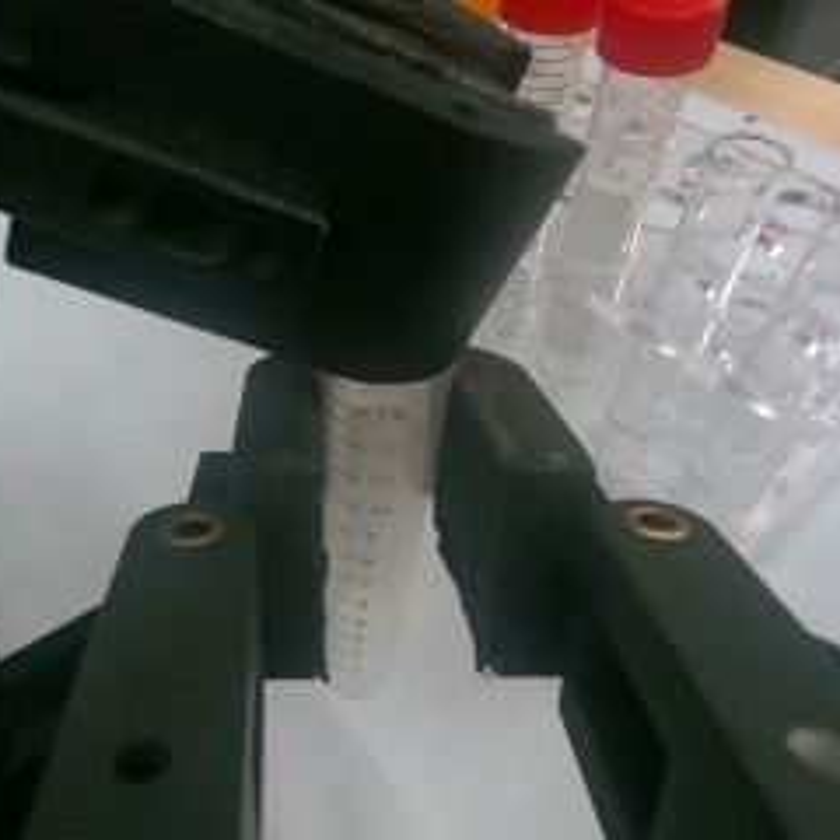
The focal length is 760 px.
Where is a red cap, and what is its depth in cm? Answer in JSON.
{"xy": [656, 47], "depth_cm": 13.3}
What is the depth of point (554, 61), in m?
0.15
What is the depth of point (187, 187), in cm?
5.7
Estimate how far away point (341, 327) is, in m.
0.07
